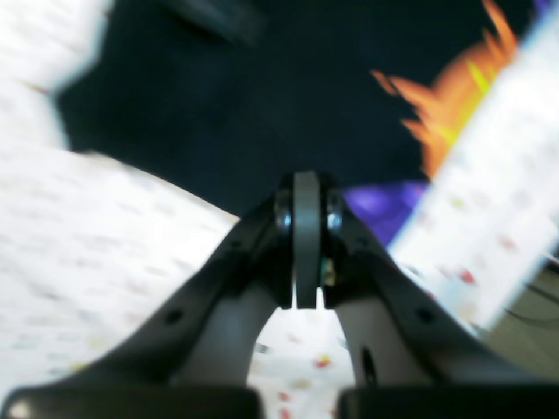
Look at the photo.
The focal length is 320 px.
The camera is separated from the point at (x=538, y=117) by 16.2 centimeters.
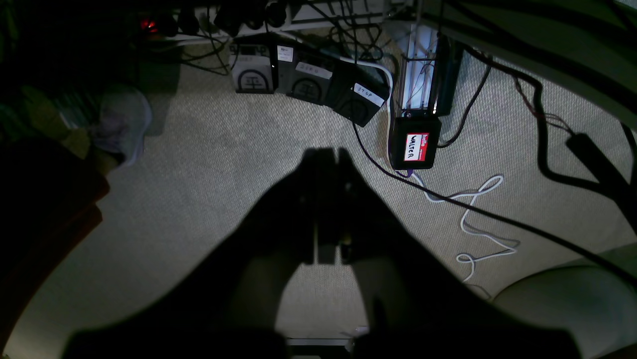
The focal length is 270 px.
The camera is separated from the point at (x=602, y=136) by 29.3 centimeters.
